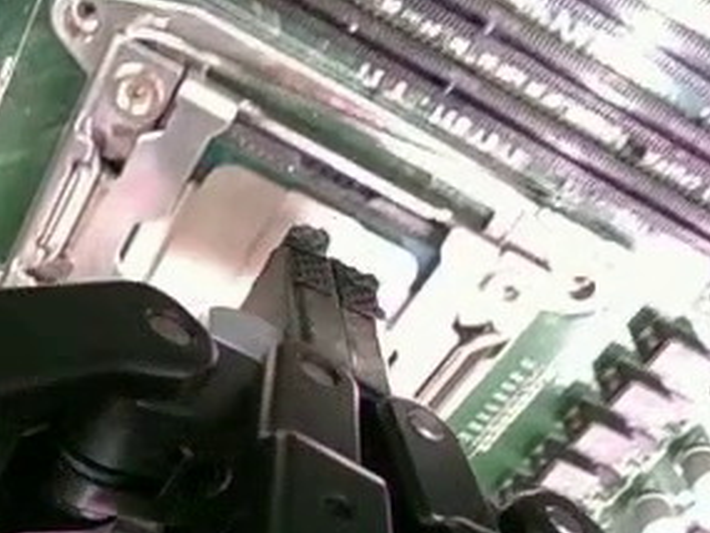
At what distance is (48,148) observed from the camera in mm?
162

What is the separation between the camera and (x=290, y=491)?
8.8cm

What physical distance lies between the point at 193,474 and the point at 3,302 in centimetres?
2.8

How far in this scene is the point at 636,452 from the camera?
0.643 ft

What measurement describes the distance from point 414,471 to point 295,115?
0.067 meters

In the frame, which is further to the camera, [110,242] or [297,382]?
[110,242]

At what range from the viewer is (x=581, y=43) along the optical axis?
15.6 centimetres

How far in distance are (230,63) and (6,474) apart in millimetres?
77

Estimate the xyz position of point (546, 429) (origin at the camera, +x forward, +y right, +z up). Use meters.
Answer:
(0.193, 0.036, -0.031)

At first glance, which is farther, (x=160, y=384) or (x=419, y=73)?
(x=419, y=73)

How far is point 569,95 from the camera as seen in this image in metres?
0.159

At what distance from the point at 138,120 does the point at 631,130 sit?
0.077m

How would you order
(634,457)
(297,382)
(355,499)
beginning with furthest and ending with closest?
(634,457) → (297,382) → (355,499)

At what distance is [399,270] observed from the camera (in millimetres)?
169

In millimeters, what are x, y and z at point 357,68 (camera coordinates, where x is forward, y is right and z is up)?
(156, 0, 30)

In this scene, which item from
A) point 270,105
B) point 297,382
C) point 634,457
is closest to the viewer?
point 297,382

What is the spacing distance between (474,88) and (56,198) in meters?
0.069

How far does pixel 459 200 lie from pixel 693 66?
3.9 centimetres

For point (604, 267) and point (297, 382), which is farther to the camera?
point (604, 267)

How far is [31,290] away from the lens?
102mm

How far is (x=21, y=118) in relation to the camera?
0.160m

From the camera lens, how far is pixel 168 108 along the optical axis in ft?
0.509

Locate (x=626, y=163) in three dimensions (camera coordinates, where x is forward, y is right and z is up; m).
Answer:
(0.165, 0.042, 0.016)
